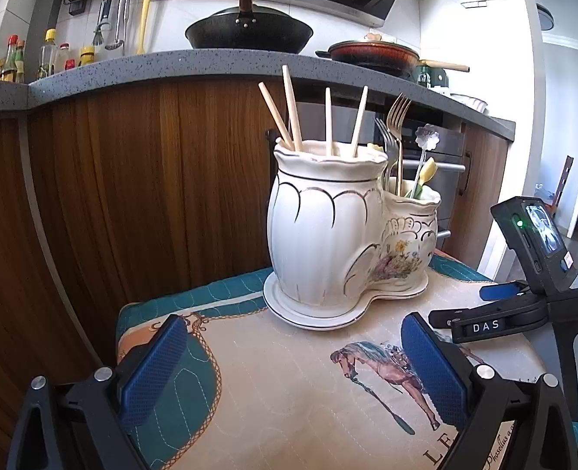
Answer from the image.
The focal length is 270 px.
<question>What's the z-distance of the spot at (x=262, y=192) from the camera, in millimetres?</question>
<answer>480 mm</answer>
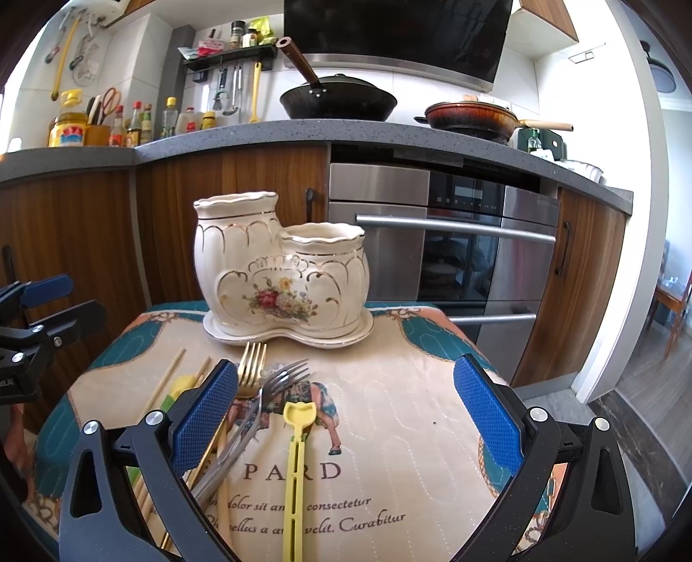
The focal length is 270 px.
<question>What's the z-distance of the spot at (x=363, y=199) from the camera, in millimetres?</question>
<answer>501 mm</answer>
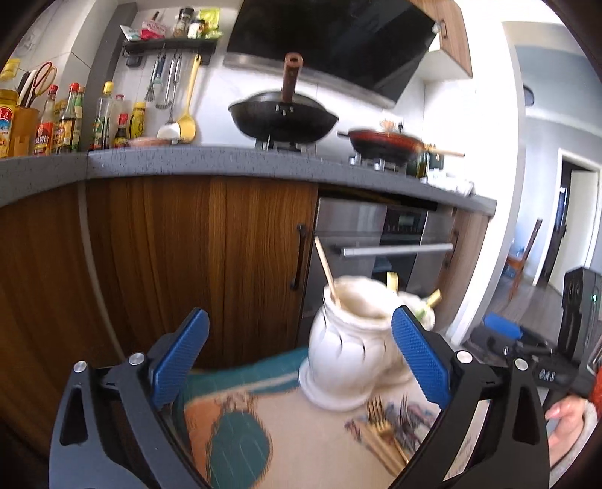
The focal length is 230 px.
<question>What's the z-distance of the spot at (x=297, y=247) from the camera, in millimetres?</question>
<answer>490 mm</answer>
